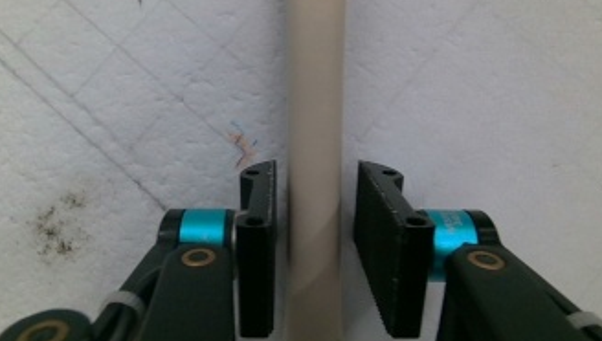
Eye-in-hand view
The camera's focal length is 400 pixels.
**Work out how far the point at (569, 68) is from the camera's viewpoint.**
Depth: 118 millimetres.

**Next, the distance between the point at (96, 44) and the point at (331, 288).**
roughly 96 millimetres

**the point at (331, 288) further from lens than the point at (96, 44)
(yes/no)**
No

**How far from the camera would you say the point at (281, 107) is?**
Depth: 114 millimetres.

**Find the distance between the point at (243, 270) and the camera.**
It's about 70 millimetres away.

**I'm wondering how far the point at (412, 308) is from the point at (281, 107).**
66 millimetres

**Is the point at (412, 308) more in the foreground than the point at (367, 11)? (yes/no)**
Yes

